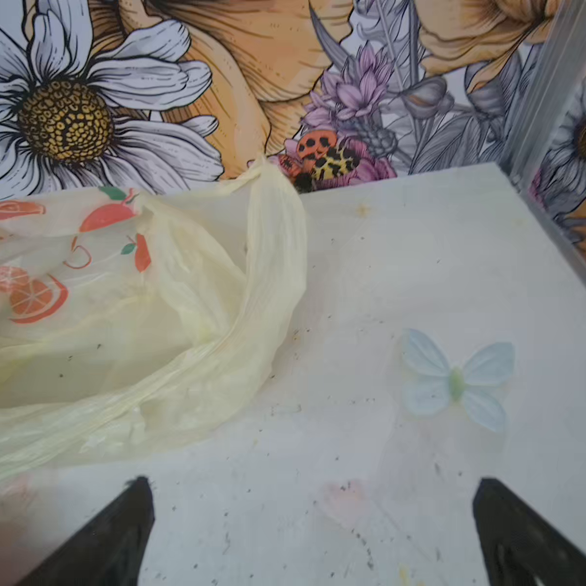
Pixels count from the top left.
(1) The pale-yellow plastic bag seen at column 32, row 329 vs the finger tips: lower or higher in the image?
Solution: higher
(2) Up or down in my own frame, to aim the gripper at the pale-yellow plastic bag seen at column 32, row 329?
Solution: down
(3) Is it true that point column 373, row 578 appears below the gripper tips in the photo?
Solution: yes
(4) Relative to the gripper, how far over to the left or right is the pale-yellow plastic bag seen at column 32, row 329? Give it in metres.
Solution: left 0.321 metres
